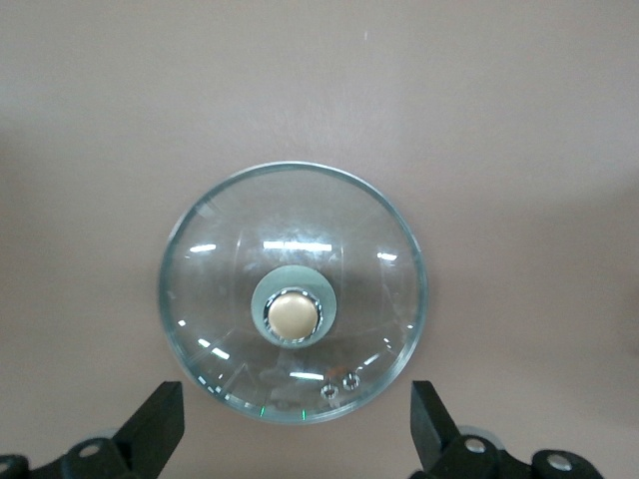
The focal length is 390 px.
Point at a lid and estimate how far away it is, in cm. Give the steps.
Position in the image: (210, 289)
Endpoints: (225, 179), (361, 405)
Apparent size = √((361 − 225)² + (405 − 179)²) = 264 px
Real size ≈ 24.2 cm
Distance from the camera = focal length × real size / apparent size = 390 × 24.2 / 264 = 35.8 cm
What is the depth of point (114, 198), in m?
0.33
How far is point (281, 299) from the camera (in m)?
0.31
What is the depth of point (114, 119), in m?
0.33
